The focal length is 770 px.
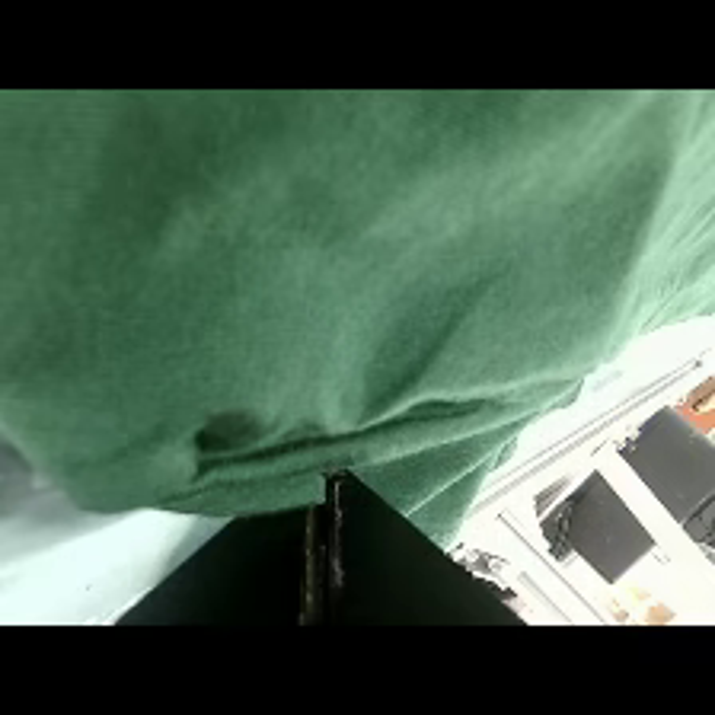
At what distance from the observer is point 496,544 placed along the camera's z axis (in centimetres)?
41.4

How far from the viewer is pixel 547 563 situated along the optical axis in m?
0.412
